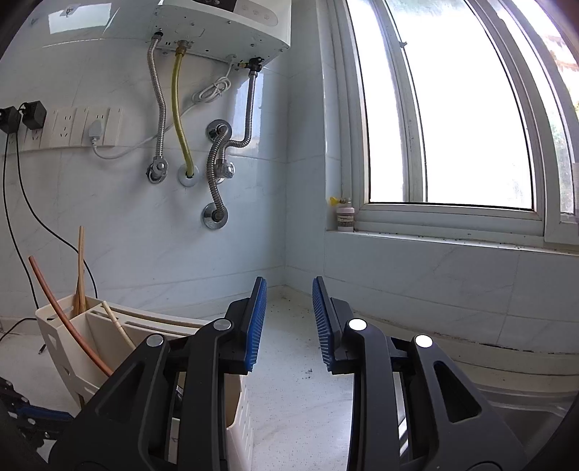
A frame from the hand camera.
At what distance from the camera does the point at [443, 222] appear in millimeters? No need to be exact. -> roughly 383 millimetres
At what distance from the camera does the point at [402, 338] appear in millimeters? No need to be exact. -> roughly 380 millimetres
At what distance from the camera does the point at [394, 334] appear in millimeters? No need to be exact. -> roughly 395 millimetres
